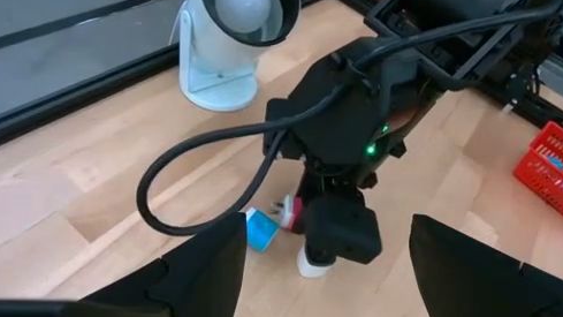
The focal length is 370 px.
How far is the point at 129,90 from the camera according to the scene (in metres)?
0.471

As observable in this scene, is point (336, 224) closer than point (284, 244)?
Yes

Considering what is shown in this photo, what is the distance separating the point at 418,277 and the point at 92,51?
1.971m

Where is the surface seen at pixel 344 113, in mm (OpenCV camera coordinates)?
(39, -28, 231)

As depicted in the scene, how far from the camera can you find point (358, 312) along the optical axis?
1.199ft

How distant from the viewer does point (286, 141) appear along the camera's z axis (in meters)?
0.282

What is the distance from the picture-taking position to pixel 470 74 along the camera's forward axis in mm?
240

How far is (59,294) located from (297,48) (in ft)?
1.597

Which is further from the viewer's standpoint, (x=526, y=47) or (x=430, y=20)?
(x=526, y=47)

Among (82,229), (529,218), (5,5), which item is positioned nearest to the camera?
(82,229)

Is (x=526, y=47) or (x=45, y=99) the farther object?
(x=526, y=47)

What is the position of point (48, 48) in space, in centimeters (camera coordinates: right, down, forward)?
(-104.4, -49.1, 169.6)

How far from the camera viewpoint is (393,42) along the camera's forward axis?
8.55 inches

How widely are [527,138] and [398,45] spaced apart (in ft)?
1.911

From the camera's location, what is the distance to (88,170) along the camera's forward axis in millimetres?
387

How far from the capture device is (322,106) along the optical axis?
0.238m

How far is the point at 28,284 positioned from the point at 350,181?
279 millimetres

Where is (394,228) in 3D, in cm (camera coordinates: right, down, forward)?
(13.6, 8.5, 44.5)

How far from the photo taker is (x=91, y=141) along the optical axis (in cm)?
40.9

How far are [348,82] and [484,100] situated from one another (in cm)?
59.0

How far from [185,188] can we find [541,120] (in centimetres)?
66.5

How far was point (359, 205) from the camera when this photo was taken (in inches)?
12.23

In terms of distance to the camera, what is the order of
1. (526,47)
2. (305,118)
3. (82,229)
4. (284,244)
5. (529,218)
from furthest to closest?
(526,47) → (529,218) → (284,244) → (82,229) → (305,118)
